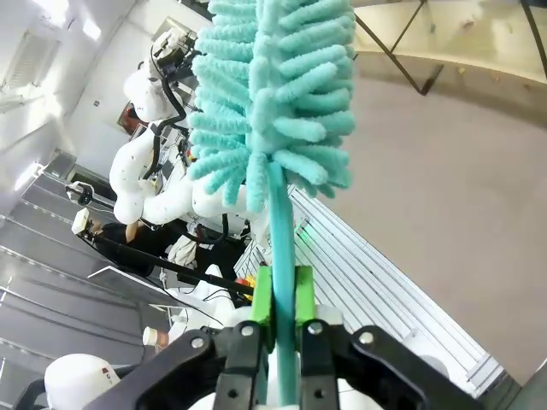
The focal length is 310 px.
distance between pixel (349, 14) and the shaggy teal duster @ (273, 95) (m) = 0.054
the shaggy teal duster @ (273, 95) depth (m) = 0.107
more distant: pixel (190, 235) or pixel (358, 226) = pixel (190, 235)
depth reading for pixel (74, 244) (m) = 3.926
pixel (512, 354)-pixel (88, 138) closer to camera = pixel (512, 354)
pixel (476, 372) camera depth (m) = 0.476
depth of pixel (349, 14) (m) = 0.111
